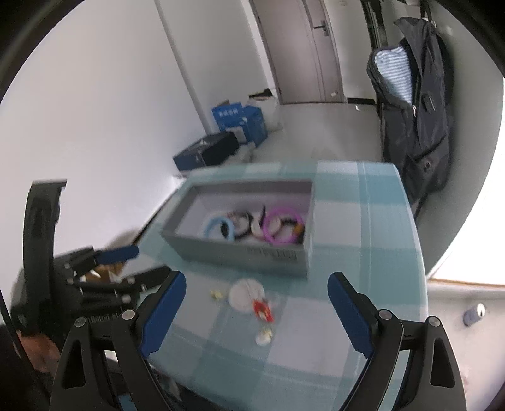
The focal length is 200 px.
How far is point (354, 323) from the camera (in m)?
0.070
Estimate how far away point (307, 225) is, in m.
0.175
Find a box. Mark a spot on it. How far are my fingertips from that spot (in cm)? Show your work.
Where the fingertips would meet: pixel (259, 272), depth ≈ 12.9 cm
Box: pixel (204, 201), depth ≈ 30.6 cm
Forward = object depth - fingertip depth = 30.6 - 12.9 = 17.7 cm
Right of the fingertips ≈ -8.7 cm
Down from the fingertips ≈ -6.4 cm
Total distance = √(forward² + right² + down²) = √(17.7² + (-8.7)² + (-6.4)²) = 20.7 cm
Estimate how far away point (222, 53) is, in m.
1.240
